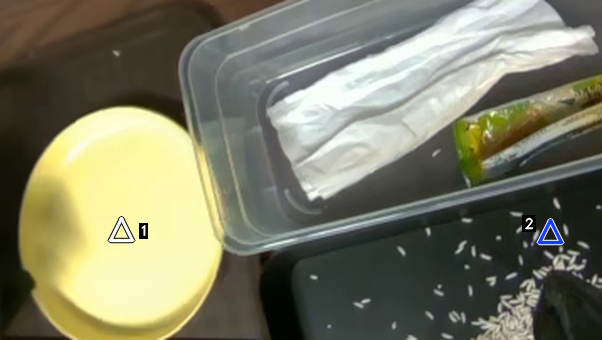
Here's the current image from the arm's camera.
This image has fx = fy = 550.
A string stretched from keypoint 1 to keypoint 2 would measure 31.0cm.
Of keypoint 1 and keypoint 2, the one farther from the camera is keypoint 1.
